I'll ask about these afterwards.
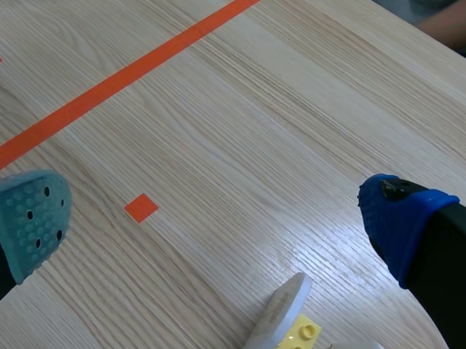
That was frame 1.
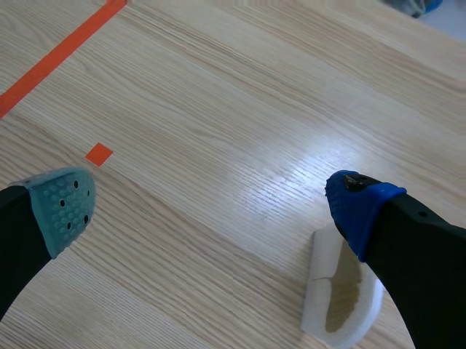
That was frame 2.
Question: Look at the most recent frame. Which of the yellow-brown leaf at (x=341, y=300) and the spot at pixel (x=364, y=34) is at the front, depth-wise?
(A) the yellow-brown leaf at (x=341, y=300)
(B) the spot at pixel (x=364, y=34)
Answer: A

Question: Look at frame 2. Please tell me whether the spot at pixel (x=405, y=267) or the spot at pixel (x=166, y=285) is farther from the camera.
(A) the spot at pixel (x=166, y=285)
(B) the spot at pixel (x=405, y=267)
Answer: A

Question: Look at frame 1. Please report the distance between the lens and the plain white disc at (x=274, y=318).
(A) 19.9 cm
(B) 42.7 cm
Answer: A

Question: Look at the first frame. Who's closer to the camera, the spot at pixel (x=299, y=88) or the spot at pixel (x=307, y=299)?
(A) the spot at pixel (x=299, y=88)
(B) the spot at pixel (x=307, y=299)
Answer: B

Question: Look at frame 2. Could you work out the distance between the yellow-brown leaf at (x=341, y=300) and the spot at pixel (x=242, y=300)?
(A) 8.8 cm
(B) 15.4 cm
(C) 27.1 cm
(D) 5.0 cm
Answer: A

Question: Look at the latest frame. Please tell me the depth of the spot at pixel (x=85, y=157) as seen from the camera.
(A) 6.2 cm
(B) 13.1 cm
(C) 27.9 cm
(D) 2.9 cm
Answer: C

